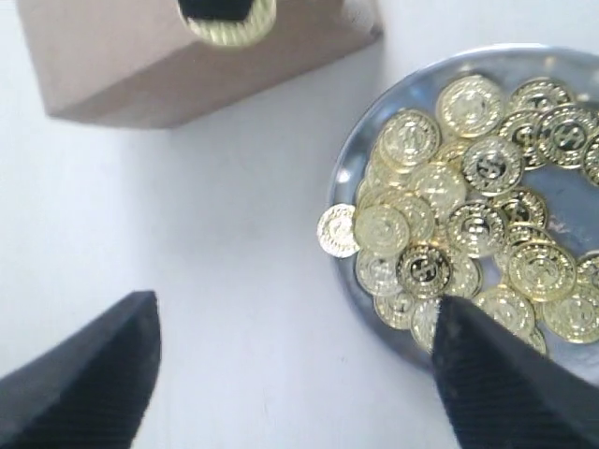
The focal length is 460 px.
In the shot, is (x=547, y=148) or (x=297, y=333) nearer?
(x=547, y=148)

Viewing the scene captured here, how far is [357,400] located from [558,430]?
0.277 metres

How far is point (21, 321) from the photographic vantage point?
50.2cm

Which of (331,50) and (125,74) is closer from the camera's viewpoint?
(125,74)

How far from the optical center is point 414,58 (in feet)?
0.944

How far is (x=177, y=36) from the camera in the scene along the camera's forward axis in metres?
0.238

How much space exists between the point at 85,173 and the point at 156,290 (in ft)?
0.436

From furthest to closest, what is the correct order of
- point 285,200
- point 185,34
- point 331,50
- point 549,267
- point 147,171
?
1. point 147,171
2. point 285,200
3. point 331,50
4. point 549,267
5. point 185,34

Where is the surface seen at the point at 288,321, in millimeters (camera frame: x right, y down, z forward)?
(-7, 88, 344)

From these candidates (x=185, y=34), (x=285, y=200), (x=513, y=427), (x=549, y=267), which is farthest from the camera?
(x=285, y=200)

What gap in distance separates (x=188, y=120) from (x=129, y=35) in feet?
0.384

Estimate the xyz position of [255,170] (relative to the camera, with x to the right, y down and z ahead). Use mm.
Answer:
(-32, -25, 348)

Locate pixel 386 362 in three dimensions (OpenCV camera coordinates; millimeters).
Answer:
(59, 106, 310)

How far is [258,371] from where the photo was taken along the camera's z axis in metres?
0.360

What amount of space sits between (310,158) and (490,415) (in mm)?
252

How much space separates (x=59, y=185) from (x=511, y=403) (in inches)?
18.36

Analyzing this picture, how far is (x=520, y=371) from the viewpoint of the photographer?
0.082 metres

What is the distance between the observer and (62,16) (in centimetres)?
27.7

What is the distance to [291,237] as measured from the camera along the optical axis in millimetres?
337

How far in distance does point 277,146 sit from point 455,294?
15.8 cm

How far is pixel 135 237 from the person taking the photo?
413mm

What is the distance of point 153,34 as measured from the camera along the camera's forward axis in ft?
0.804

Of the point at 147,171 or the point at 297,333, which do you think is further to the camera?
the point at 147,171
